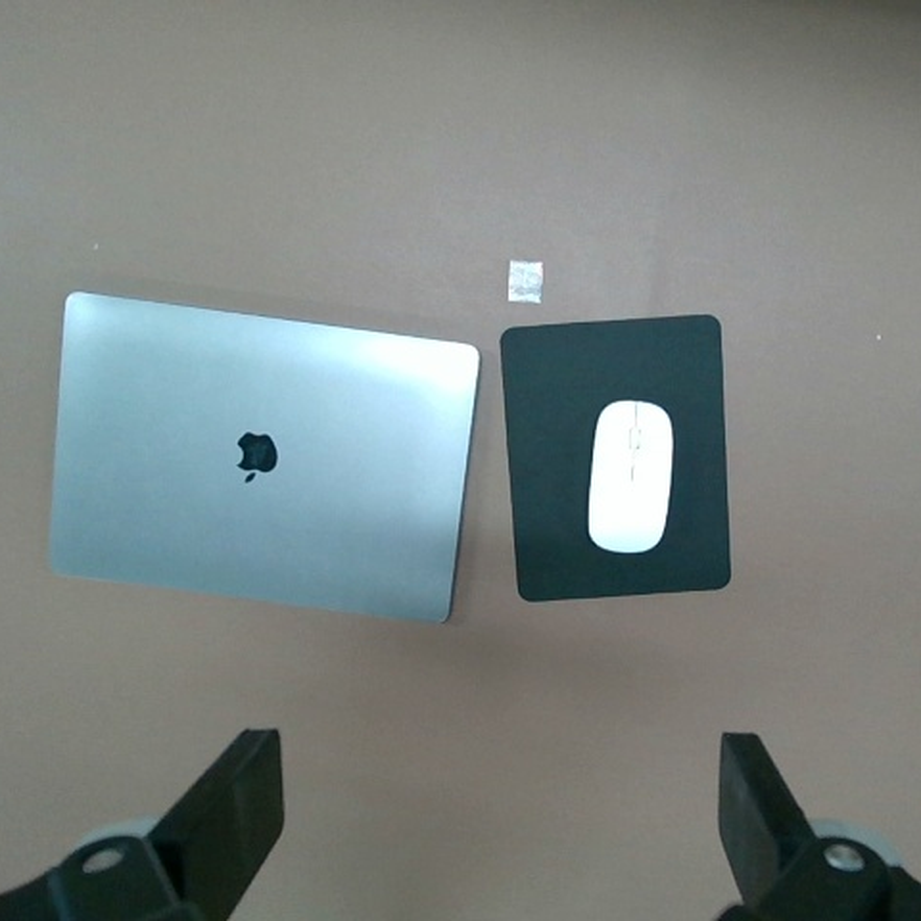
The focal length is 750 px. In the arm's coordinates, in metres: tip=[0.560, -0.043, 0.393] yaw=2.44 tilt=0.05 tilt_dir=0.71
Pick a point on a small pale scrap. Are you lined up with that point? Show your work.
Small pale scrap: at (526, 279)
Where the gripper would land: (539, 481)
Gap right in the image ≈ -0.005 m
Gap up in the image ≈ 0.149 m
Image right, in the arm's axes = (cos(yaw), sin(yaw)) = (cos(2.44), sin(2.44)) = (-0.764, 0.645)
Image up, in the arm's axes = (-sin(yaw), cos(yaw)) = (-0.645, -0.764)
Move = gap right × image right + gap up × image up = -0.005 × (-0.764, 0.645) + 0.149 × (-0.645, -0.764) = (-0.092, -0.117) m
Goal = tip + move = (0.560, -0.043) + (-0.092, -0.117) = (0.468, -0.160) m
Distance to move = √((-0.092)² + (-0.117)²) = 0.149 m
Lined up (within 0.02 m)? 0.149 ≥ 0.02, so no
